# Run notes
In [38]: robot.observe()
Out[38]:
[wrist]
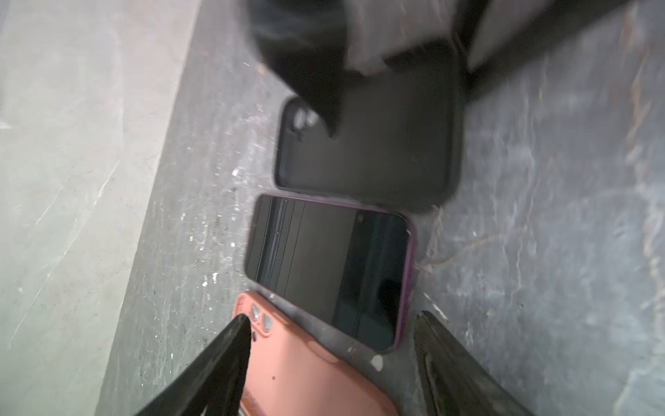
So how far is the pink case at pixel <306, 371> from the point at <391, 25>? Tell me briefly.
approx 22.8 cm

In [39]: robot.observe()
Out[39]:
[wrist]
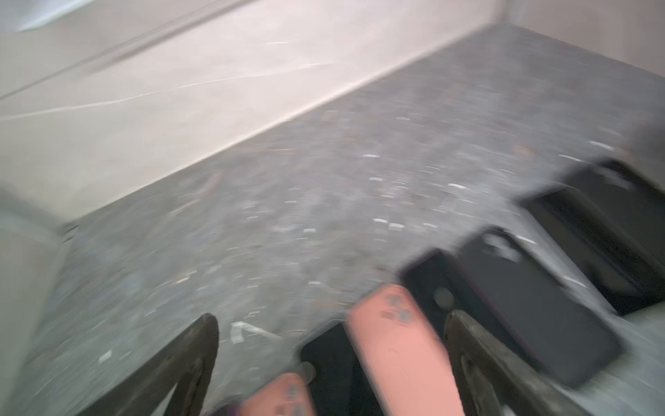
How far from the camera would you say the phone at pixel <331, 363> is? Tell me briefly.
The depth is 25.9 cm.

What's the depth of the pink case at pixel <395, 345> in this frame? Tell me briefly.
It's 25.7 cm away.

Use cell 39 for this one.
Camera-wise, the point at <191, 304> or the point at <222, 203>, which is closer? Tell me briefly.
The closer one is the point at <191, 304>.

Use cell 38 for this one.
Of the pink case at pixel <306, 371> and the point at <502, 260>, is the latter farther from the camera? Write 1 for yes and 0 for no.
0

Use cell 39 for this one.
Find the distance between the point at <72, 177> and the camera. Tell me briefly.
I'd say 49.8 cm.

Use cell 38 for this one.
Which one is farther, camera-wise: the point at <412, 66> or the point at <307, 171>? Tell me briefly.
I'd go with the point at <307, 171>.

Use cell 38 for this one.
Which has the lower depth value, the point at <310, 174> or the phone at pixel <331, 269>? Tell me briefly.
That's the phone at pixel <331, 269>.

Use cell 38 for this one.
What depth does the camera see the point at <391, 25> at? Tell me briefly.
The camera is 16.1 cm from the point at <391, 25>.

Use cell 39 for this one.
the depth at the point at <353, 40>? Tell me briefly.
It's 52.1 cm away.

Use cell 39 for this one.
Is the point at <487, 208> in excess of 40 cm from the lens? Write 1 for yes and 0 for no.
0

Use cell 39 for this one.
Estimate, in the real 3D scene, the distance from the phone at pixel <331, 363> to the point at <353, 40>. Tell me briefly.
Close to 56.7 cm.

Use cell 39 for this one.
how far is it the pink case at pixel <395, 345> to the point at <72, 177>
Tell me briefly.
I'd say 69.8 cm.

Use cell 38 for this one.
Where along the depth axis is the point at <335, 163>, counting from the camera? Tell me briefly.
The depth is 17.3 cm.

